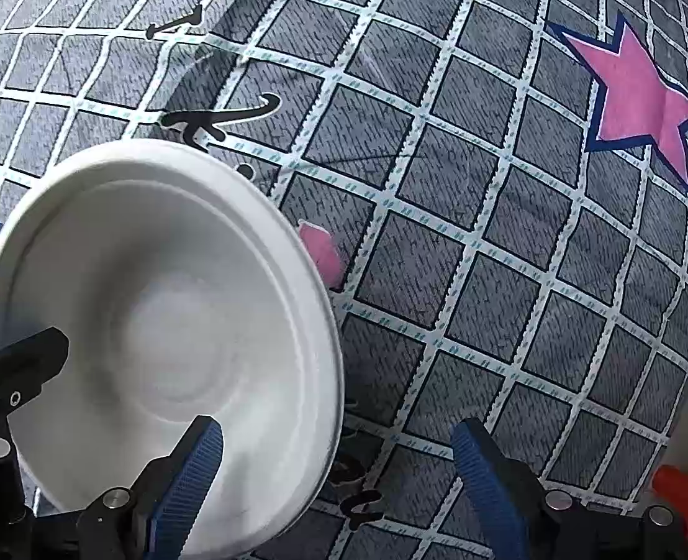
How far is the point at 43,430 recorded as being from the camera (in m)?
0.101

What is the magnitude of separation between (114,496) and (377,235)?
0.121 meters

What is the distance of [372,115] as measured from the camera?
5.60 inches

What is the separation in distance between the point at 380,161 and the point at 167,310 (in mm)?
98

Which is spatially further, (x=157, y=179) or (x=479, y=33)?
(x=479, y=33)

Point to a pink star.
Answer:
(636,94)

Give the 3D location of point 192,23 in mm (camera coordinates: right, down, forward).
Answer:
(-66, -119, 136)

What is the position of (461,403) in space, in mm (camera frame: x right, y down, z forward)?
(49, 50, 146)

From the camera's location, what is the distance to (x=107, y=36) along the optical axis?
13.4 centimetres

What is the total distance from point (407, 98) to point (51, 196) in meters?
0.133

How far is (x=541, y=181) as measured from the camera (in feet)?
0.475

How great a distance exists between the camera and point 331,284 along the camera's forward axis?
0.142 m

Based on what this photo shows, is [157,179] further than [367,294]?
No

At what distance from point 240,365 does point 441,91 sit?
135mm

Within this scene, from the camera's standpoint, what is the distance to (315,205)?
0.142m

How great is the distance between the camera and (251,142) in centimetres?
13.9

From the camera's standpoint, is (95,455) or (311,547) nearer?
(95,455)

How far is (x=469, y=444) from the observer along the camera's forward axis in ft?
0.316
